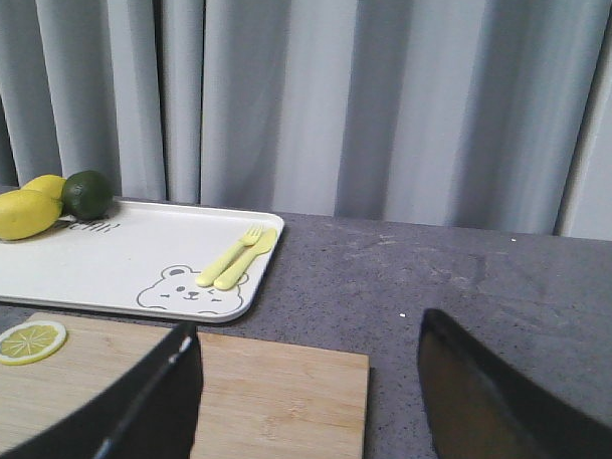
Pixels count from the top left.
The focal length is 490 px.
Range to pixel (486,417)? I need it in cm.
7.7
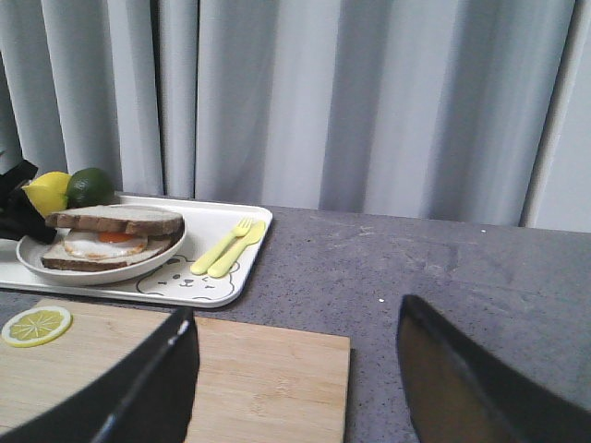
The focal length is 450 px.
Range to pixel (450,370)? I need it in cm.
8.0
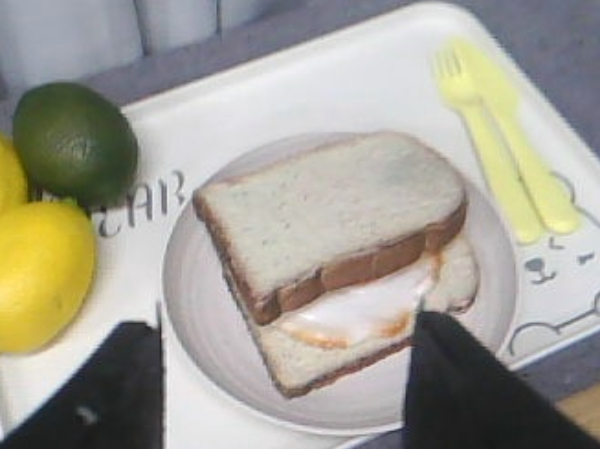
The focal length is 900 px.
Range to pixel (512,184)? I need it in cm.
55.0
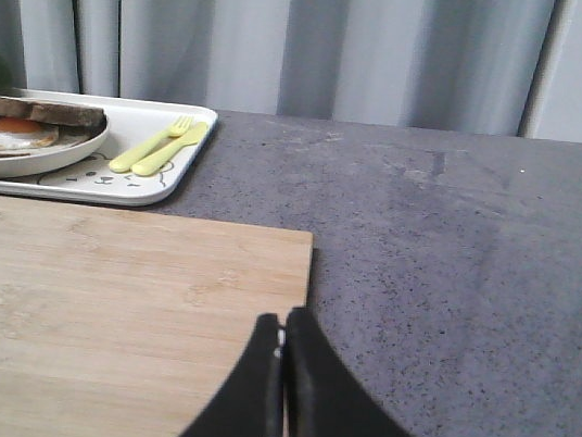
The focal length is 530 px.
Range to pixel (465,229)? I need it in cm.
46.8
